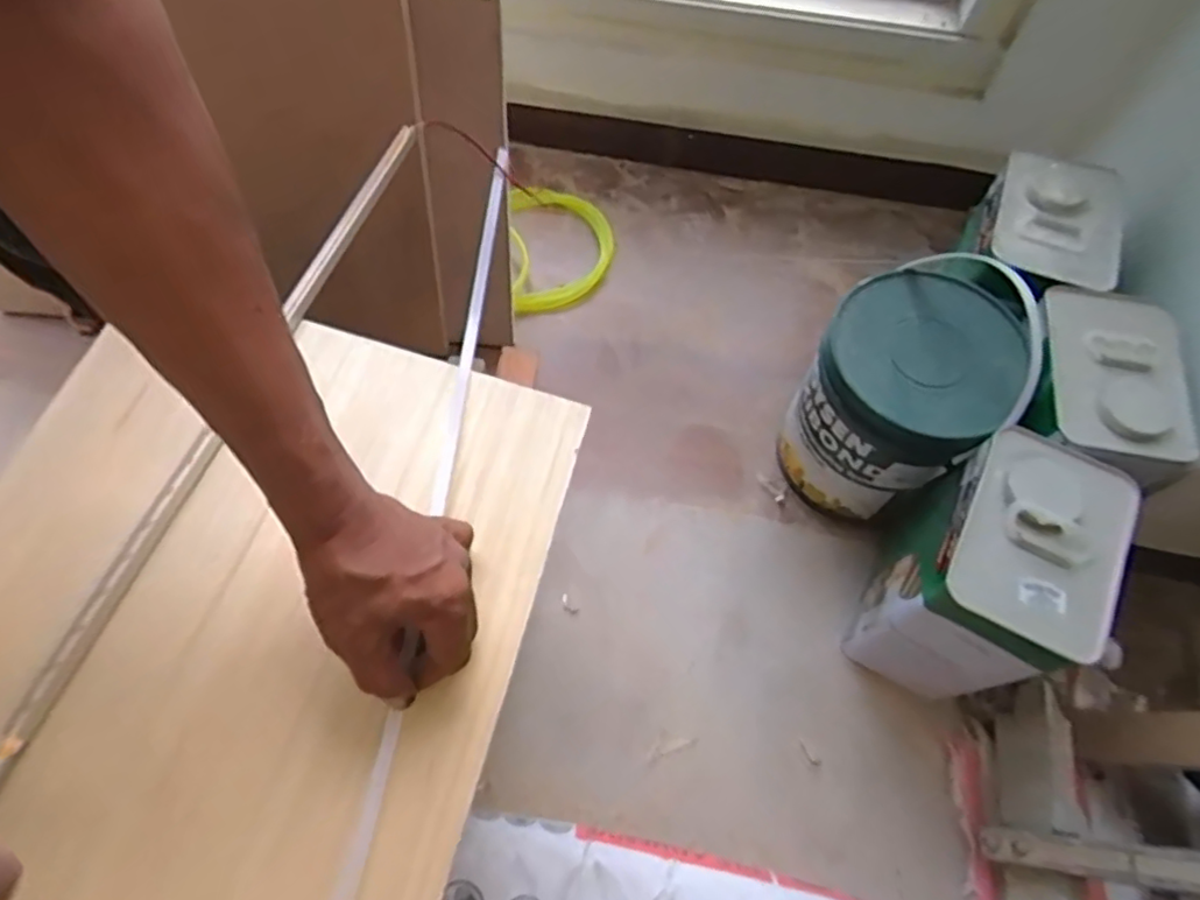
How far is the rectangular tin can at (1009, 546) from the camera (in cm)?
60.2
